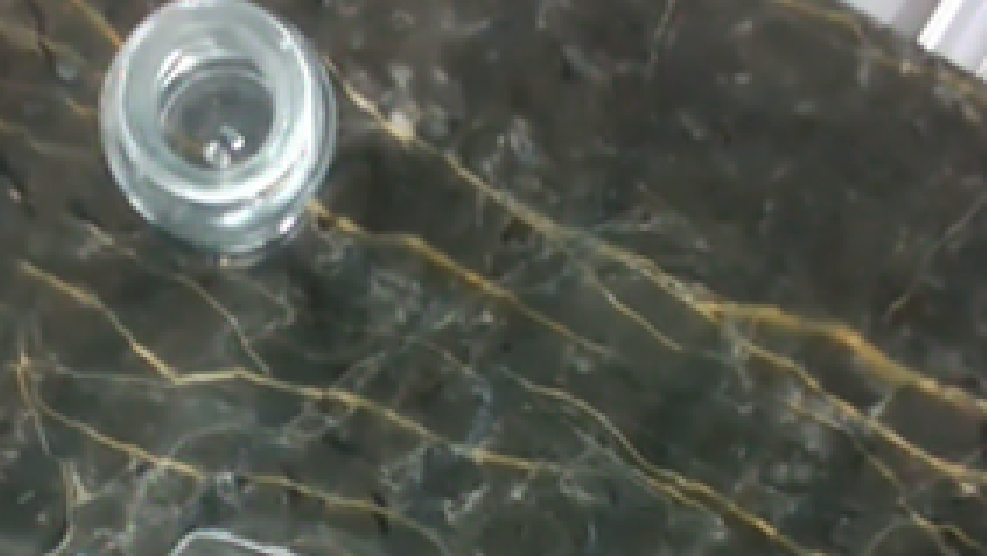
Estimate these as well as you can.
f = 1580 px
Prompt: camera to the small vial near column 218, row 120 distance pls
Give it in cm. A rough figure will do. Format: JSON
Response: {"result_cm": 34}

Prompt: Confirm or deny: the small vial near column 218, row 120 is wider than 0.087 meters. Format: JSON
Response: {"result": false}

